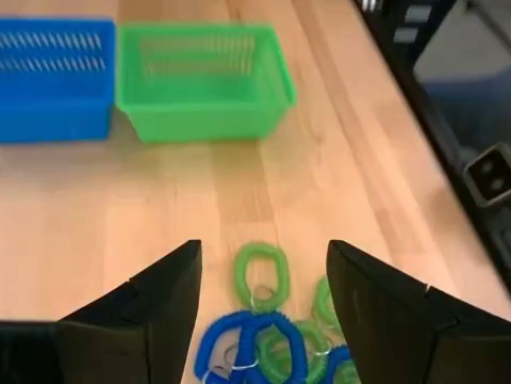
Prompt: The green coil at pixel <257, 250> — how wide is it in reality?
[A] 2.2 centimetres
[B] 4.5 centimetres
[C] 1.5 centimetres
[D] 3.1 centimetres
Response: B

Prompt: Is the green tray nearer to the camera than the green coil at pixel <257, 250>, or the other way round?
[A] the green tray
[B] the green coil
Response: B

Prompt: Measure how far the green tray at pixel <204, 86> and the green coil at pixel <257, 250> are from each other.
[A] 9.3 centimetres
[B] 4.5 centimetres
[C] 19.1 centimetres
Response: C

